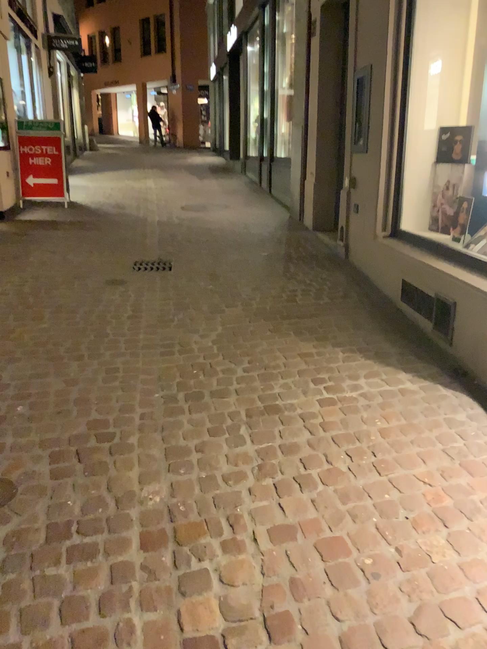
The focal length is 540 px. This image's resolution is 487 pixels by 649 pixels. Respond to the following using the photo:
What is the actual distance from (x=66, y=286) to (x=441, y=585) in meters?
3.47

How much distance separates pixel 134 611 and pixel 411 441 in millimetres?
1272

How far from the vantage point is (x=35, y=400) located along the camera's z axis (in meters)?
2.59

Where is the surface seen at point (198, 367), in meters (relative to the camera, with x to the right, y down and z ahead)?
(-0.24, 0.27, 2.94)

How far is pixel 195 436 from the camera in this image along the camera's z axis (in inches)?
91.7

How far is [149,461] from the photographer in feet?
7.09

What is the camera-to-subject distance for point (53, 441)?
2.28m

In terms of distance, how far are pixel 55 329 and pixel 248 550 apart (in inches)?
85.6

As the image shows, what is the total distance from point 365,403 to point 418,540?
863 millimetres

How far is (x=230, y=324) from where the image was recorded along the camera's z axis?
11.6 feet

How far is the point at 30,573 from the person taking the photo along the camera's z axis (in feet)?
5.33

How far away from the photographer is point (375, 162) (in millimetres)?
4266

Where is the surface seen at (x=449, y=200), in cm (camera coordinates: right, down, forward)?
(151, -85, 395)

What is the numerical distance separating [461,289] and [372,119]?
76.4 inches

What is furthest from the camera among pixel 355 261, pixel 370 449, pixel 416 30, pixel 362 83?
pixel 355 261

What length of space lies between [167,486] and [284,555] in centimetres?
53

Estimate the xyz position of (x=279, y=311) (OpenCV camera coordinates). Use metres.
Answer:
(0.25, -0.04, 3.72)

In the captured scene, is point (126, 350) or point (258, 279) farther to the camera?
point (258, 279)

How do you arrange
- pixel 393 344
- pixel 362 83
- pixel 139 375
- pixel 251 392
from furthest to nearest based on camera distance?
pixel 362 83 > pixel 393 344 > pixel 139 375 > pixel 251 392

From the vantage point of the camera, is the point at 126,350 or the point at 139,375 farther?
the point at 126,350

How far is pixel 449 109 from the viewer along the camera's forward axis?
13.0ft

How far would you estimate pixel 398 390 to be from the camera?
2645 mm

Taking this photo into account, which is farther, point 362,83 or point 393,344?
point 362,83
